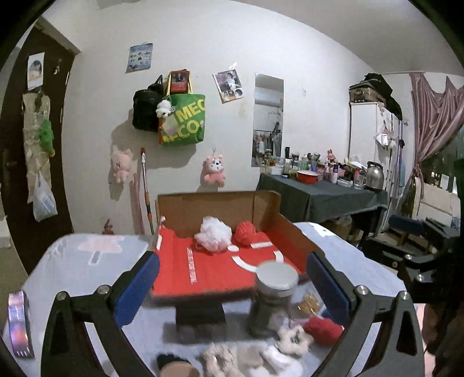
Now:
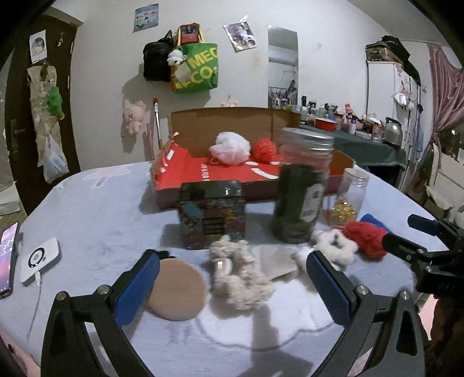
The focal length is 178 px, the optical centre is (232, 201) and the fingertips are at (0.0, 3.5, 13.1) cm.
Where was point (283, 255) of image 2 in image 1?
[253, 352]
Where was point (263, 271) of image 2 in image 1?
[238, 365]
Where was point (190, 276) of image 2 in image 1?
[192, 373]
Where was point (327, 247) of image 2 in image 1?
[287, 345]
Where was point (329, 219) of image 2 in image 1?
[297, 311]
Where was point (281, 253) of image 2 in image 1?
[252, 350]
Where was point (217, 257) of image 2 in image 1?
[207, 357]
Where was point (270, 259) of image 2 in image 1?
[244, 356]
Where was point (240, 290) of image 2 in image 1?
out of view
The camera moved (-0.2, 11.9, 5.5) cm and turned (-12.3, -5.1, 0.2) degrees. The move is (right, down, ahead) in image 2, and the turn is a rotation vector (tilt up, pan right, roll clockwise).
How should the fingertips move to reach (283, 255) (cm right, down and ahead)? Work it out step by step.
In image 1: (253, 352)
Lens distortion: too large to triangulate
Depth ≈ 17.0 cm
Right of the camera ≈ 5.2 cm
Down from the camera ≈ 5.5 cm
From the fingertips = (right, down, depth) − fingertips = (5.2, 5.5, 17.0) − (0.0, 3.5, 13.1) = (5.2, 2.0, 3.9) cm
Would closing now pinch that exact spot? no
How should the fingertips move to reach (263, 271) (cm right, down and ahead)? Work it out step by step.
In image 1: (238, 365)
Lens distortion: too large to triangulate
Depth ≈ 15.5 cm
Right of the camera ≈ 2.9 cm
Down from the camera ≈ 6.6 cm
From the fingertips = (right, down, depth) − fingertips = (2.9, 6.6, 15.5) − (0.0, 3.5, 13.1) = (2.9, 3.1, 2.4) cm
Would closing now pinch that exact spot? no
